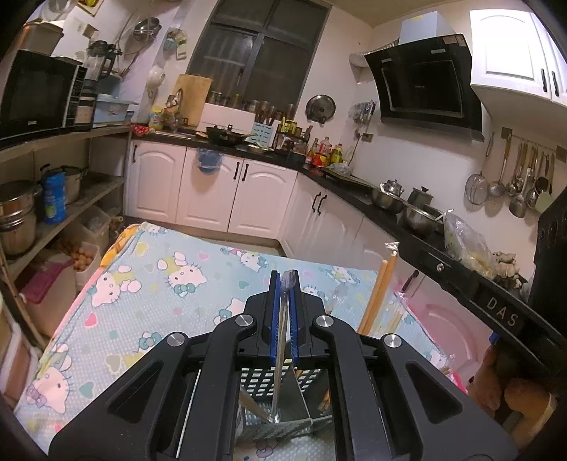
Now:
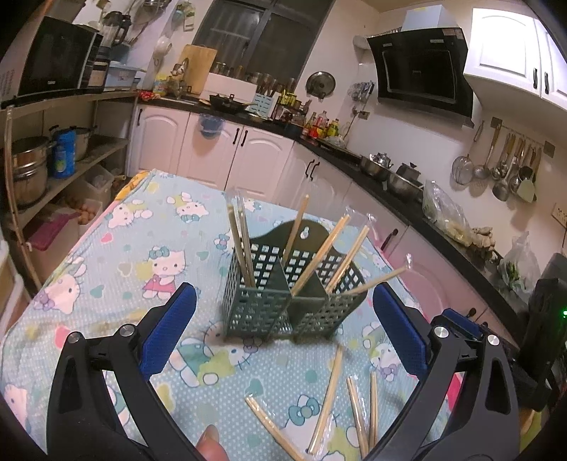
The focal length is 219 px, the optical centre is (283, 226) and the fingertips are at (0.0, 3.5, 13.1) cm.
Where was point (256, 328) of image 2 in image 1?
[269, 436]
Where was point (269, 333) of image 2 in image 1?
[285, 437]
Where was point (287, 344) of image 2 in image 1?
[306, 440]
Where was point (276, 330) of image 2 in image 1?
[293, 434]
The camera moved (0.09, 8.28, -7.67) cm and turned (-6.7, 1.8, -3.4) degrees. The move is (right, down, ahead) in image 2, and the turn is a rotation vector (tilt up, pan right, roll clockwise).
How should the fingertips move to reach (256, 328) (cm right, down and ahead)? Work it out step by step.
In image 1: (269, 436)
Lens distortion: too large to triangulate
Estimated depth ~ 26.4 cm
Right of the camera ~ -3.6 cm
Down from the camera ~ 13.5 cm
Offset = (right, down, depth) - fingertips = (-3.6, 13.5, 26.4) - (0.0, 3.5, 13.1) = (-3.6, 10.0, 13.3) cm
Is that point where the fingertips would close? no
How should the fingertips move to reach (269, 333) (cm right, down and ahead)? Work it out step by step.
In image 1: (285, 437)
Lens distortion: too large to triangulate
Estimated depth ~ 27.0 cm
Right of the camera ~ -1.8 cm
Down from the camera ~ 14.4 cm
Offset = (right, down, depth) - fingertips = (-1.8, 14.4, 27.0) - (0.0, 3.5, 13.1) = (-1.8, 10.9, 13.9) cm
Is that point where the fingertips would close? no
